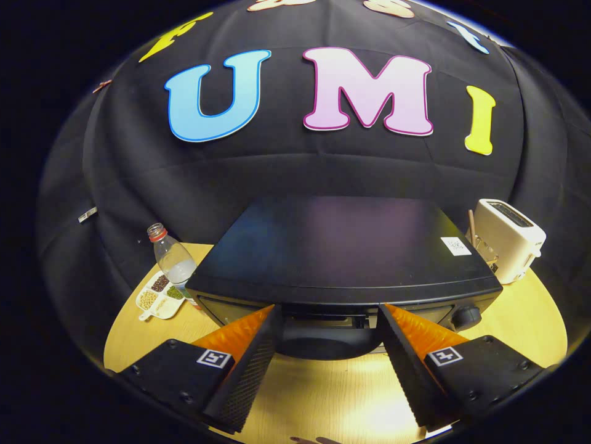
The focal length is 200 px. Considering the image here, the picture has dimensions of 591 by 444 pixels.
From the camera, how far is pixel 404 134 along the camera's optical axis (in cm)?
44.5

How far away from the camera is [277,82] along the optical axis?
0.401 meters

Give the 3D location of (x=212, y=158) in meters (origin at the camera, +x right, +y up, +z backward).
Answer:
(-0.249, 0.211, -0.530)

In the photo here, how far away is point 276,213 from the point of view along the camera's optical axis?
284 millimetres

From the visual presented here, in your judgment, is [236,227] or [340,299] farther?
[236,227]

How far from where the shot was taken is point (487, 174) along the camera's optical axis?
0.454 metres

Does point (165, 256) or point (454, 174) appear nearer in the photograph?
point (165, 256)

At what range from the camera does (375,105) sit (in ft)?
1.352

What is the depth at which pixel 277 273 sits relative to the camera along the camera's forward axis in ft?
0.578

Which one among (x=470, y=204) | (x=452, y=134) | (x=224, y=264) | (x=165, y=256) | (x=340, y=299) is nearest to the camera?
(x=340, y=299)

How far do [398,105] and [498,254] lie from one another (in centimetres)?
50.3

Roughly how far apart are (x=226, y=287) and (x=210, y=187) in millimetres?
501

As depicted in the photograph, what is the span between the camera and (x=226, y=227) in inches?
26.31

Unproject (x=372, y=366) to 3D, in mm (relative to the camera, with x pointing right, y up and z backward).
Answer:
(102, -247, -208)

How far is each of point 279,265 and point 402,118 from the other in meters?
0.527

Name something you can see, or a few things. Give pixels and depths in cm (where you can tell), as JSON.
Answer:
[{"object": "black toaster oven", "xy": [338, 253], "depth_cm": 19.3}, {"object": "round wooden table", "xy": [523, 320]}, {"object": "red cap", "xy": [159, 236], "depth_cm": 25.1}, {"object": "white slot toaster", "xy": [508, 238]}, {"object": "knob", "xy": [465, 317], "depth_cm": 12.5}]

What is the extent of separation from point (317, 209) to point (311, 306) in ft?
0.563

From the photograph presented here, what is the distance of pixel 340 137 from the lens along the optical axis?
0.476 metres
